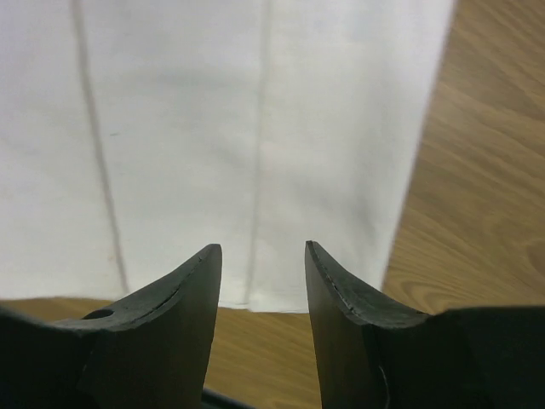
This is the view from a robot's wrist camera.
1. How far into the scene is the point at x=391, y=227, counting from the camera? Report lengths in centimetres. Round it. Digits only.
22
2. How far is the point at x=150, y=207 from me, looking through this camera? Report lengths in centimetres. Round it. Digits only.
22
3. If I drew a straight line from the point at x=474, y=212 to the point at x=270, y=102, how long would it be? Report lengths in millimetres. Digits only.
150
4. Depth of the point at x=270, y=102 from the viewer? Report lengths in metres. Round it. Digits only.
0.19
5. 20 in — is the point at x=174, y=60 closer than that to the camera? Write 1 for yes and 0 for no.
1
